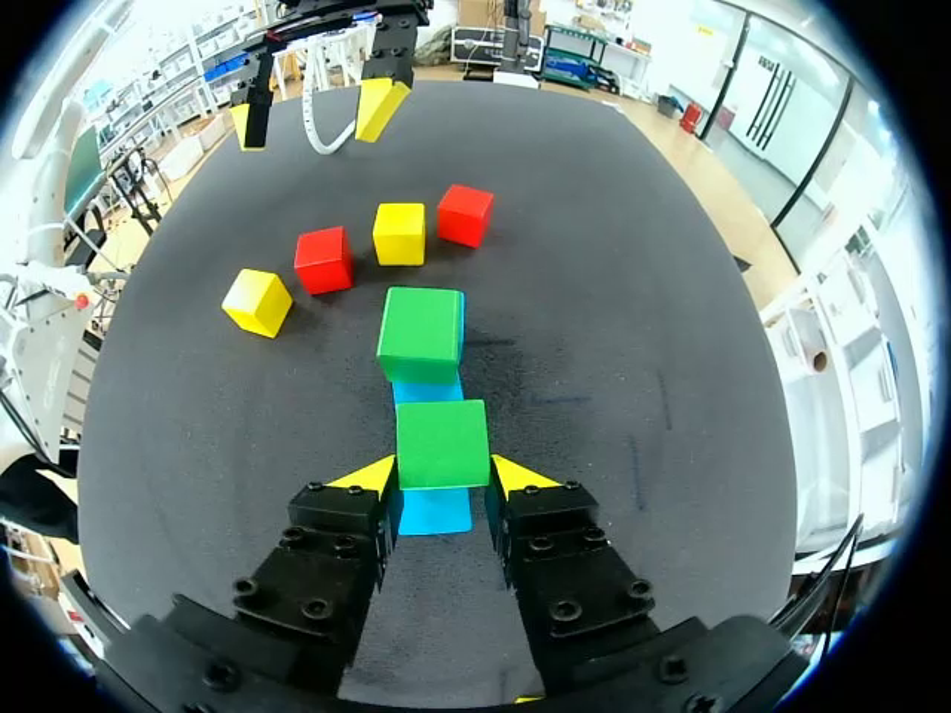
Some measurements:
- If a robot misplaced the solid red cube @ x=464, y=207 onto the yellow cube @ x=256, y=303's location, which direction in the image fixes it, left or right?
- Right.
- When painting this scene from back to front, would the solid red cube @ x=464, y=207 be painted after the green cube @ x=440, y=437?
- No.
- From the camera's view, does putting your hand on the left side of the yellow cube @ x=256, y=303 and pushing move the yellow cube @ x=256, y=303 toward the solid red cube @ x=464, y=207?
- Yes.
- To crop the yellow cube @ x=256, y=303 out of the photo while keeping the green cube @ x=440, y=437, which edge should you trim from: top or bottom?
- Top.
